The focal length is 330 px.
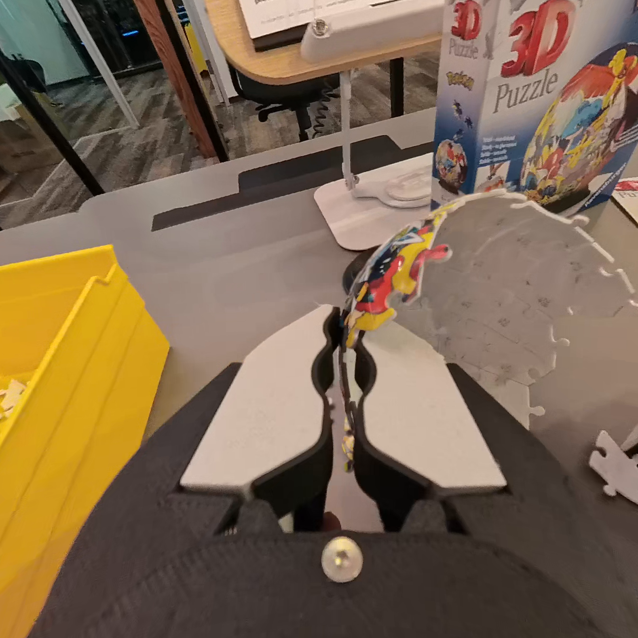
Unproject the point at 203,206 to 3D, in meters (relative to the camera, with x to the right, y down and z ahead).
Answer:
(-0.165, -0.163, 0.505)

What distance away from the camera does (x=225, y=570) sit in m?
0.05

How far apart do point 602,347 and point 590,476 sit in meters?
0.10

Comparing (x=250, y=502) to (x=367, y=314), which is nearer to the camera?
(x=250, y=502)

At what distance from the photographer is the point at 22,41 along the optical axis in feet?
14.72

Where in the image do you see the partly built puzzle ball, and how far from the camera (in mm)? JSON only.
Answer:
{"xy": [502, 294], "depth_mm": 174}

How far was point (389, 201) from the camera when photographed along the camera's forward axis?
1.295 ft

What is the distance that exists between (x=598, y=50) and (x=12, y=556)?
1.441 ft

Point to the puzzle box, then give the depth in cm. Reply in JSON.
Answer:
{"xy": [565, 84], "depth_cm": 22.6}

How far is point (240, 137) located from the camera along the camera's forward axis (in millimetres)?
2790

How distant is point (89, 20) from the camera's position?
472.8 centimetres

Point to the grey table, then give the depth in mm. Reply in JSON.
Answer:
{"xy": [229, 282], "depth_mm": 367}

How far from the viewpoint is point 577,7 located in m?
0.20

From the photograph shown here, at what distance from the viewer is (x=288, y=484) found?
0.07 metres

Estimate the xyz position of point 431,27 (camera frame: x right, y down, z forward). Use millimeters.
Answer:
(90, -227, 260)

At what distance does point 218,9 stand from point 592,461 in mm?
410

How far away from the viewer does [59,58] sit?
4845 mm

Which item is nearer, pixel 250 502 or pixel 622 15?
pixel 250 502

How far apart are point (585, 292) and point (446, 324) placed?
0.225 feet

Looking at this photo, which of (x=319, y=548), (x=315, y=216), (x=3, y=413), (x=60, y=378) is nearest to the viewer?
(x=319, y=548)

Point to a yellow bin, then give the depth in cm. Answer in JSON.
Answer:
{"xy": [61, 345], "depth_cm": 19.1}
